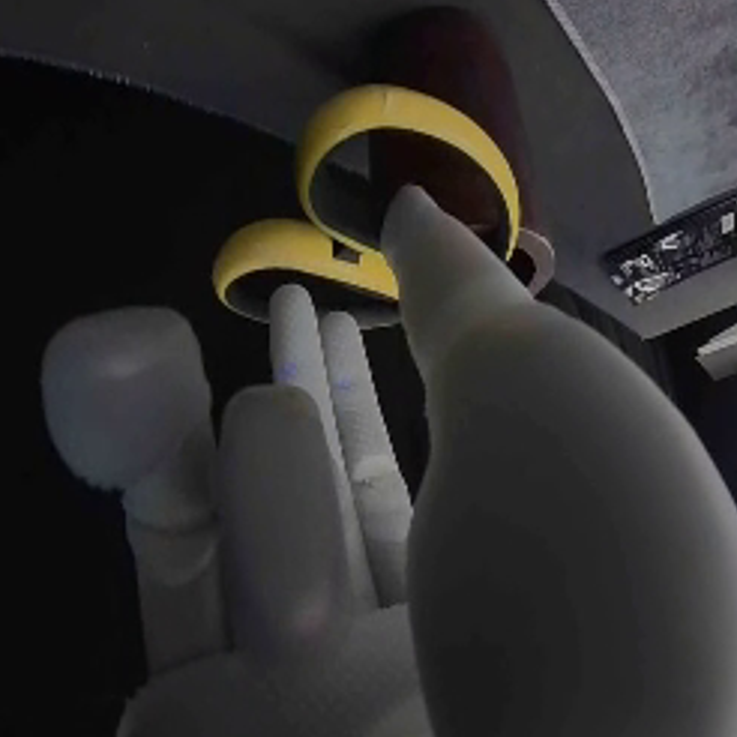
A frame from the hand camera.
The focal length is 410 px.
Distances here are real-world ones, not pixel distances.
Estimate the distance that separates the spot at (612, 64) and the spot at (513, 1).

It comes to 0.075 m.

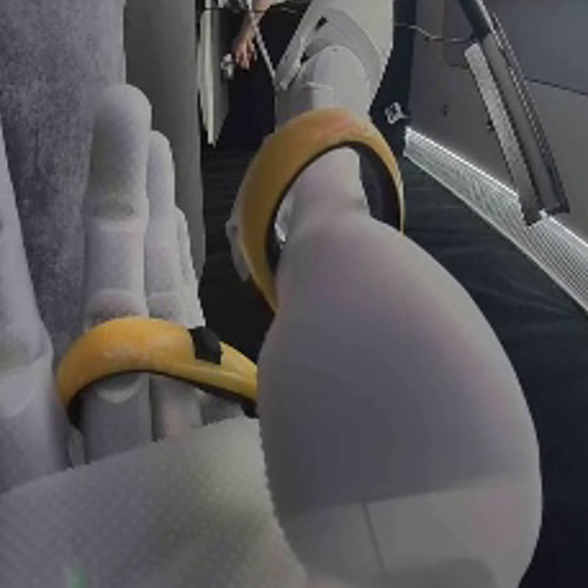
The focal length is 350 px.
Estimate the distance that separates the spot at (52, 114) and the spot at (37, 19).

It comes to 0.043 m.

